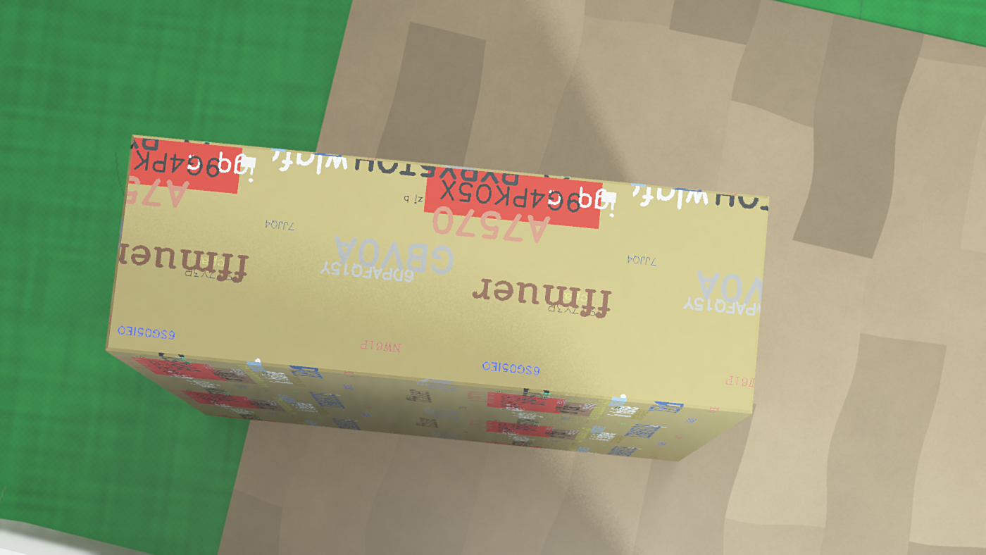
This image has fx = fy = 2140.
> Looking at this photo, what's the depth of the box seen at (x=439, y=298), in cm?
56.6 cm
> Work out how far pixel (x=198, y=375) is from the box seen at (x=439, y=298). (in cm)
8.7 cm
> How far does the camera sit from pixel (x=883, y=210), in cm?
78.5 cm
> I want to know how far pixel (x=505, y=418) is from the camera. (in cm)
65.4 cm
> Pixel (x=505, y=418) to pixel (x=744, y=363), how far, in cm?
11.2 cm
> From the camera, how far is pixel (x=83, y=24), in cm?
79.5 cm
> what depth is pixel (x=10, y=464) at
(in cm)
77.1 cm
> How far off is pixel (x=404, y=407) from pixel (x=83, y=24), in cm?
23.3 cm
